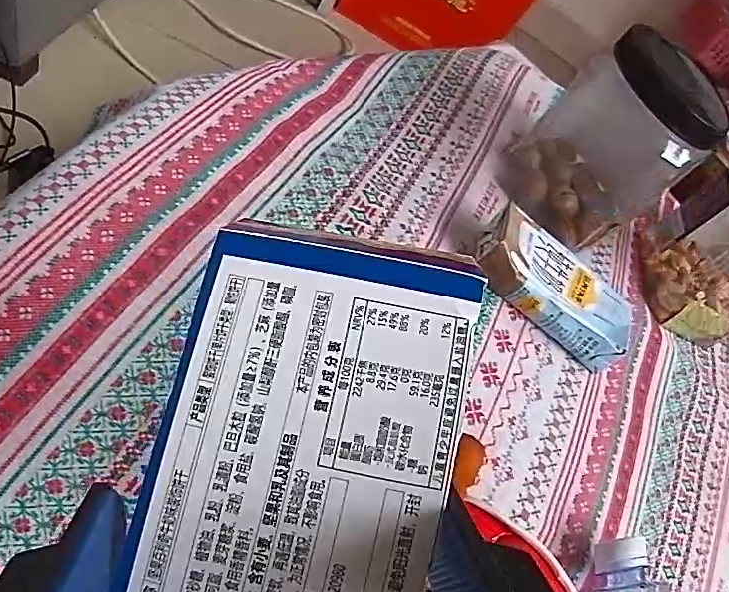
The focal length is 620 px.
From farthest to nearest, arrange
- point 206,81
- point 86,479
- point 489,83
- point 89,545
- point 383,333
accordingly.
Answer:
1. point 489,83
2. point 206,81
3. point 86,479
4. point 383,333
5. point 89,545

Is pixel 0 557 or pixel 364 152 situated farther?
pixel 364 152

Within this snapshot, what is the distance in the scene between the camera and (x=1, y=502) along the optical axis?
0.209 m

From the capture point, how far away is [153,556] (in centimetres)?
9.8

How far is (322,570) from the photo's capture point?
0.098 m

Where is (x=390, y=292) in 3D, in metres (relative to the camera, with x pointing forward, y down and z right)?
(0.121, -0.001, 0.005)

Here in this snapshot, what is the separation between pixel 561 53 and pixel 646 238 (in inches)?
35.12

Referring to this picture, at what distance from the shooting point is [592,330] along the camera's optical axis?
1.255 feet

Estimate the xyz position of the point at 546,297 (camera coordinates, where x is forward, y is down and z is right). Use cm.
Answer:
(37.8, 0.0, 11.6)

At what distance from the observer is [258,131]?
0.372m

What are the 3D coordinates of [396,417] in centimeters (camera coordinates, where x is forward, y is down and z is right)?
(11.0, 2.2, 0.6)

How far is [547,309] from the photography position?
0.379 metres

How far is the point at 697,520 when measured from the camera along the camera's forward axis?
390 mm

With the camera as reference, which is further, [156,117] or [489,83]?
[489,83]

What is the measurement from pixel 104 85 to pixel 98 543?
711 millimetres

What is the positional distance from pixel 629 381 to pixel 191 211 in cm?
32.8

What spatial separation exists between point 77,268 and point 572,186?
0.317 metres

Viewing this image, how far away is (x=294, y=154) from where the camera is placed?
376mm

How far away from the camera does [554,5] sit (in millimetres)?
1166

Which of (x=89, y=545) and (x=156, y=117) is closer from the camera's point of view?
(x=89, y=545)

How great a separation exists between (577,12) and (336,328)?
1.307 metres

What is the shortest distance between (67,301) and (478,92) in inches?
14.82

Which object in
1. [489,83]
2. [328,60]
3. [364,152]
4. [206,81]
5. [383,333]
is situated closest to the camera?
[383,333]
